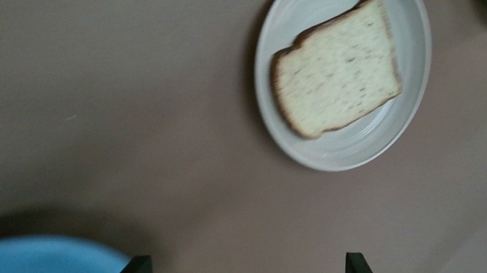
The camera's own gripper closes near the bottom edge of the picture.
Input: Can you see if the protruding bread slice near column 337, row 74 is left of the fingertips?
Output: no
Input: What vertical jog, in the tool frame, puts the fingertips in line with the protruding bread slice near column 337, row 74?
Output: up: 11.0 cm
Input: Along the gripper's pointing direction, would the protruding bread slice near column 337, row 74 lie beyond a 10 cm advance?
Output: yes
